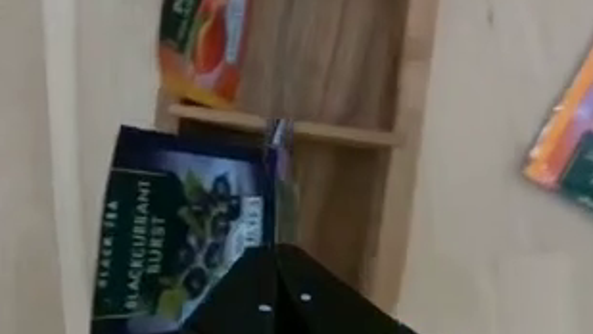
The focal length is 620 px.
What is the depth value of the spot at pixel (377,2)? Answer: about 23 centimetres
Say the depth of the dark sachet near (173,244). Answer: about 18 centimetres
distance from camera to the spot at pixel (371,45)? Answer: about 23 centimetres
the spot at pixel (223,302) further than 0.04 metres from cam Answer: yes
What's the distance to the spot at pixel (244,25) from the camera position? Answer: about 22 centimetres
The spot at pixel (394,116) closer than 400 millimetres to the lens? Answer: yes
